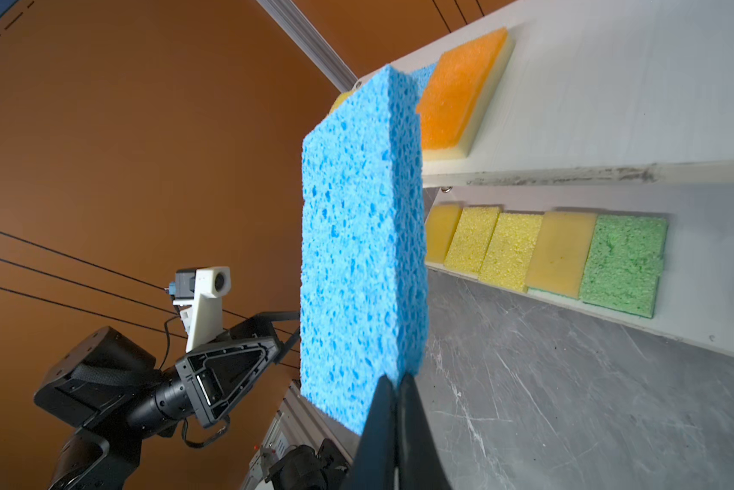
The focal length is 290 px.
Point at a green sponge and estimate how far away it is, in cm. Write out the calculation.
Pixel: (624, 263)
Edge pixels: (614, 309), (635, 217)
Size in the image = sqrt((635 - 614)^2 + (309 - 217)^2) = 94 px
Physical size: about 11.5 cm
Depth = focal length * physical size / size in the image = 290 * 11.5 / 94 = 35.5 cm
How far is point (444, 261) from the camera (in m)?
0.540
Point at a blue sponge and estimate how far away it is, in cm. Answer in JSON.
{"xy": [364, 312], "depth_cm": 10.1}
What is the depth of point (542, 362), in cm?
43.3
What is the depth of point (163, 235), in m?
0.580
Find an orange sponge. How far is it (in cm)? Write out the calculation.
Pixel: (453, 104)
Edge pixels: (430, 160), (482, 36)
Size in the image = sqrt((482 - 430)^2 + (160 - 36)^2) = 134 px
Physical size: about 11.7 cm
Depth = focal length * physical size / size in the image = 290 * 11.7 / 134 = 25.3 cm
